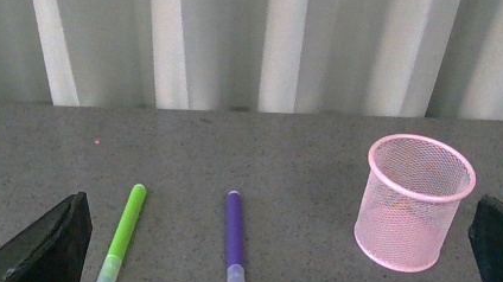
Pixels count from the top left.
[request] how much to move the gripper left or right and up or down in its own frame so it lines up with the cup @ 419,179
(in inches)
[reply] 6.8 in to the right, then 8.5 in down.
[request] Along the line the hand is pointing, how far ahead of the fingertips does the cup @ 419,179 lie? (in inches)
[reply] 11.5 in.
